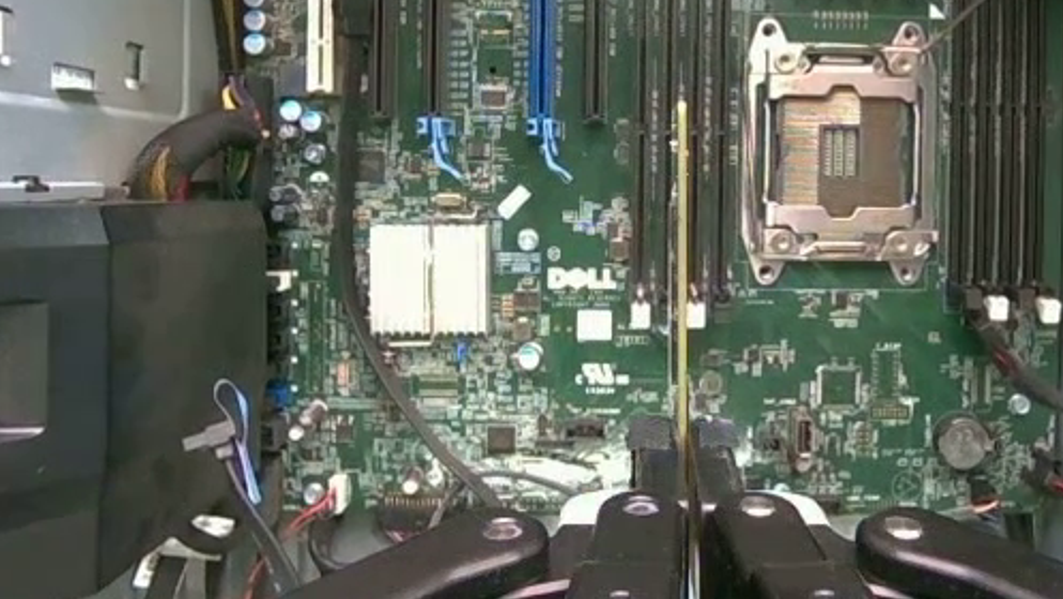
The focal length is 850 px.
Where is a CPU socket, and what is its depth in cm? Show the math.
Position in the image: (839, 144)
Opposite edges: (838, 43), (838, 262)
Span in pixels = 262 - 43 = 219 px
Physical span: about 8.5 cm
Depth = focal length * physical span / span in pixels = 850 * 8.5 / 219 = 33.0 cm
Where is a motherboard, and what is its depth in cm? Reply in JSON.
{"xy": [642, 78], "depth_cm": 32.6}
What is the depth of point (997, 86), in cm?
33.1
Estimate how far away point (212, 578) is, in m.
0.29
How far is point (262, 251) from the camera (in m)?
0.30
